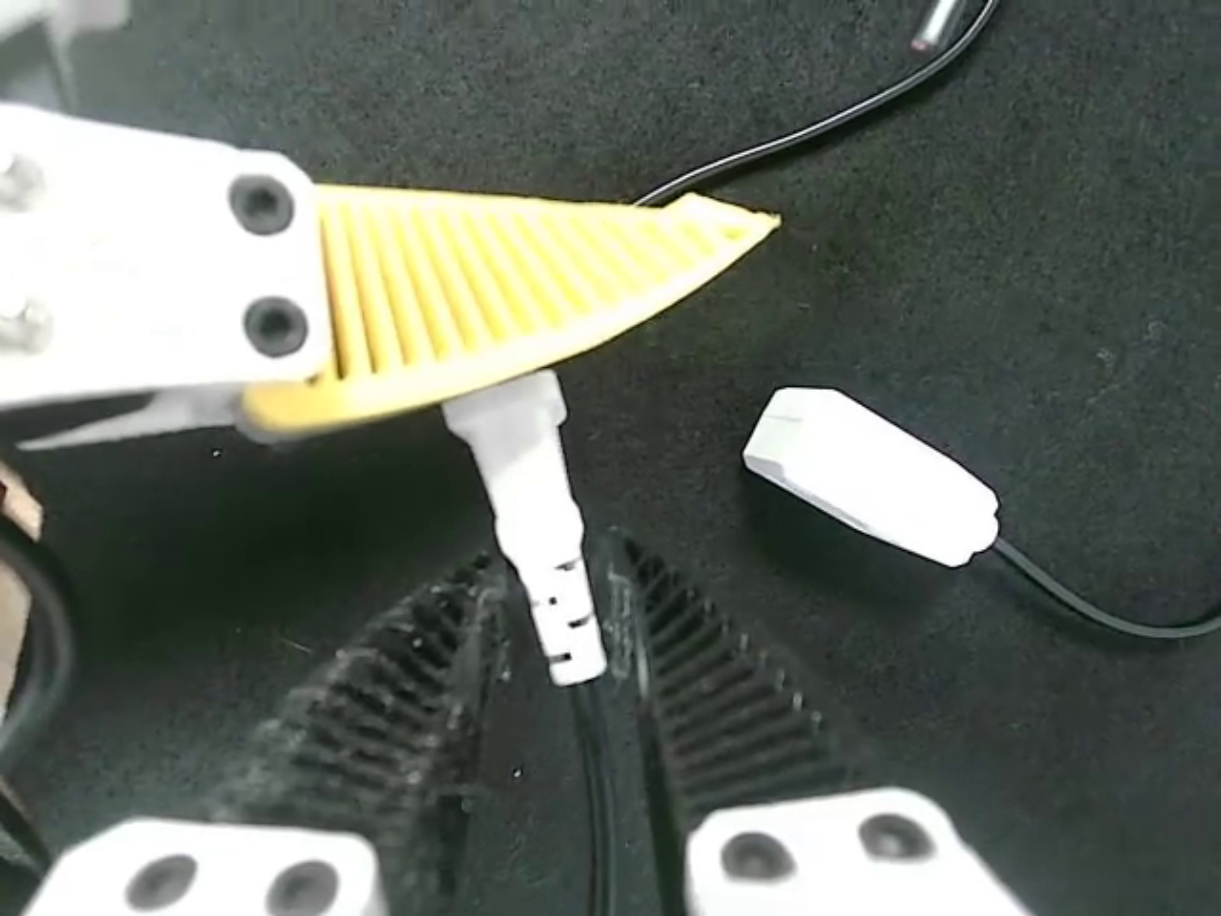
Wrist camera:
[request] Quick check: the white oblong socket wider than 0.37 inches?
(A) No (B) Yes
[reply] B
[request] Identify whichever of the white oblong socket and the white plastic two-prong plug lies farther from the camera.
(A) the white oblong socket (B) the white plastic two-prong plug
[reply] A
[request] What's your best estimate of how long the white oblong socket is?
(A) 2.1 inches (B) 3.6 inches
[reply] A
